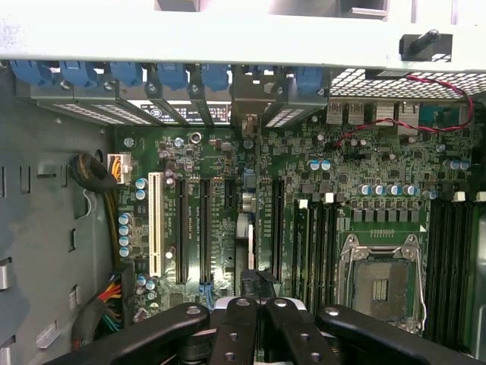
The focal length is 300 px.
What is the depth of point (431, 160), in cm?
26.3
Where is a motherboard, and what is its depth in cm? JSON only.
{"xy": [323, 212], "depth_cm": 25.9}
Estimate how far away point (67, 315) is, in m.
0.189
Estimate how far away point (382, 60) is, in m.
0.105
